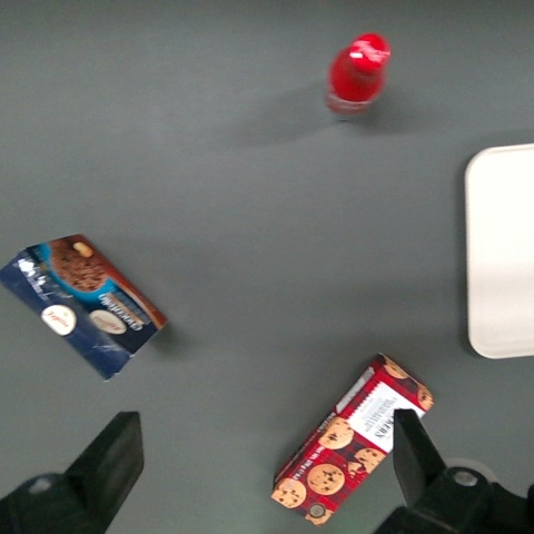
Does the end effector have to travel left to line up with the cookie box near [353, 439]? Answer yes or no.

No.

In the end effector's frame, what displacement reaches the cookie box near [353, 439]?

Right 8.3 centimeters, down 20.7 centimeters and forward 32.7 centimeters.

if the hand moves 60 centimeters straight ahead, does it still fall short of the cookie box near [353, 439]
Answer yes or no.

No.

